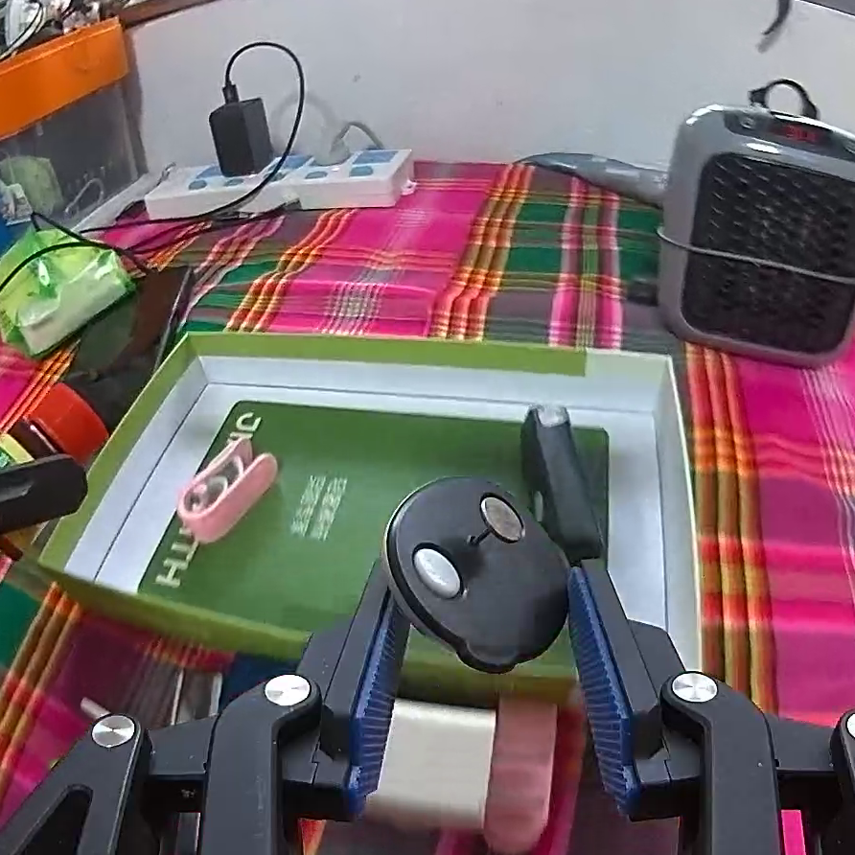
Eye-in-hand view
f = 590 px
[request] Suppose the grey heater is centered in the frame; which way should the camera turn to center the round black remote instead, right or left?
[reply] left
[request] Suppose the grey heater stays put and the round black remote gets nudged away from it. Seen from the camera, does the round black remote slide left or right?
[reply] left
